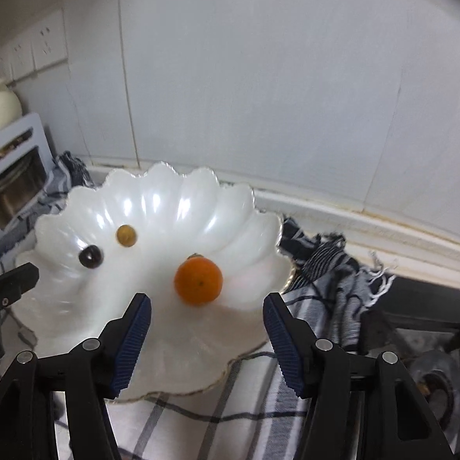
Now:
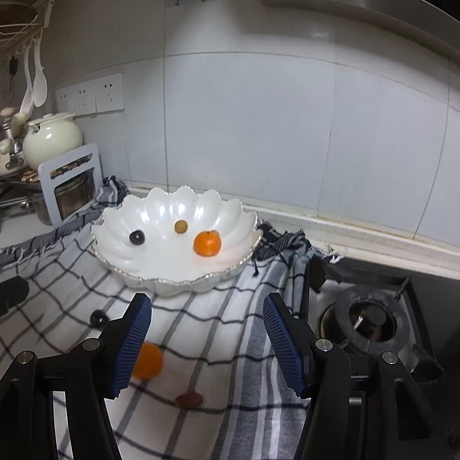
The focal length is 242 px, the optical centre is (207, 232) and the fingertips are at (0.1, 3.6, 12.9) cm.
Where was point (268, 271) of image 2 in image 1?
[300, 313]
